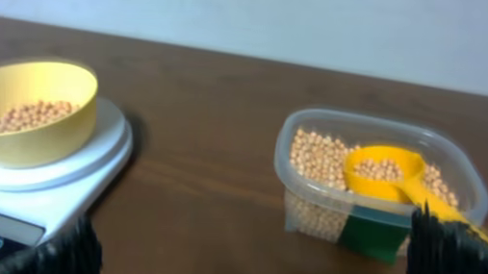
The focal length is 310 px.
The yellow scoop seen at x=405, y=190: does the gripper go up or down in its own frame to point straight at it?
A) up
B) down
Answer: B
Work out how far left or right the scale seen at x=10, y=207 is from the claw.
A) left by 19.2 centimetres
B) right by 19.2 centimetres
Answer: A
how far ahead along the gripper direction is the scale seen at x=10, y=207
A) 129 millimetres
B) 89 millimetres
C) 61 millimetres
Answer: A
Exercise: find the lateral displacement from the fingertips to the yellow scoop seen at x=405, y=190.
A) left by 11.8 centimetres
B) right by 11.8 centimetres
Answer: B
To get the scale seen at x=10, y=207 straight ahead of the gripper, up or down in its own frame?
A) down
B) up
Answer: A
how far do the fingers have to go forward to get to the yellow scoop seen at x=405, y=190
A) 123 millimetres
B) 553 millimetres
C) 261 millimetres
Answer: A
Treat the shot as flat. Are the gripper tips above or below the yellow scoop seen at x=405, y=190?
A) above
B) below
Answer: B
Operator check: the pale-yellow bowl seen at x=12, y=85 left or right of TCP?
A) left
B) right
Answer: A
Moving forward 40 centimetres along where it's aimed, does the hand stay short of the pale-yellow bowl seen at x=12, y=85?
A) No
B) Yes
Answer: A
